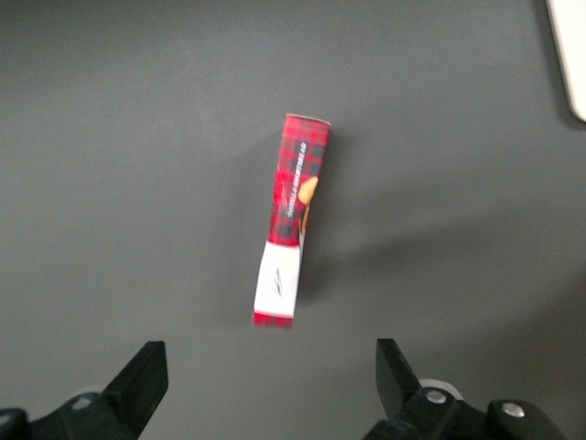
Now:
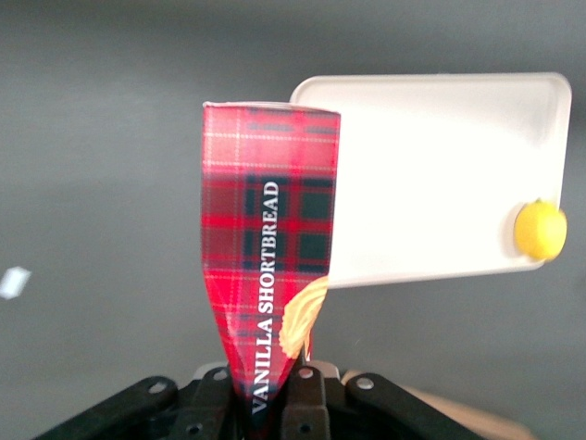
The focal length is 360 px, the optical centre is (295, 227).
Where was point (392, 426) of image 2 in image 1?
on the gripper
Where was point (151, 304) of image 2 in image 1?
[419, 195]
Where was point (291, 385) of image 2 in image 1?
on the gripper
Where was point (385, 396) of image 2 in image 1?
on the gripper
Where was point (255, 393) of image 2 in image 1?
moved
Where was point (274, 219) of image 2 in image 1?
moved
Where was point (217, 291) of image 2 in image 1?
moved
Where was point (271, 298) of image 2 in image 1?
moved
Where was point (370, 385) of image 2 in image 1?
on the gripper
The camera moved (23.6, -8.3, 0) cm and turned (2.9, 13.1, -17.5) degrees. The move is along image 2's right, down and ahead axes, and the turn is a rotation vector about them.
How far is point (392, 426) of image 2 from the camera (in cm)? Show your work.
In image 1: it moves with the camera, so can't triangulate
Depth by eye ~ 9.2 cm
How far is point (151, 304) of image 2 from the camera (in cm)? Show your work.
In image 1: (419, 195)
Lens distortion: small
With the camera's turn undone = (419, 195) rotated by (-2.9, -13.1, 17.5) degrees = (334, 239)
Parallax in x = 334 - 151 = 183 px
Pixels from centre = 334 - 295 = 39 px
Depth = (focal length * move right - pixels from centre * move ahead) / parallax = (360 * 23.6 - 39 * 0) / 183 = (8496 - 0) / 183 = 8496 / 183 = 46.4 cm
